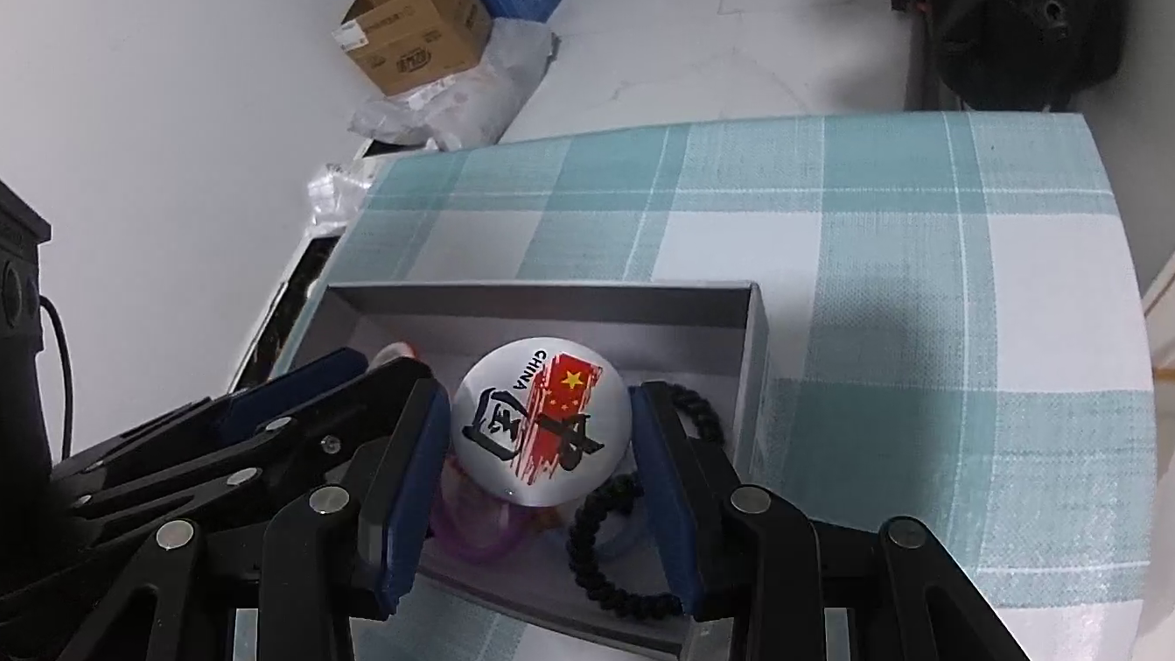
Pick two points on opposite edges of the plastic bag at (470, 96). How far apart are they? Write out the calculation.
True size ~ 40.8 cm
Edges: (395, 144), (553, 45)
Size in the image = sqrt((553 - 395)**2 + (144 - 45)**2) = 186 px
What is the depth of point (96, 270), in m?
0.71
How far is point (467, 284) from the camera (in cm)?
18.4
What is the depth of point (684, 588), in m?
0.07
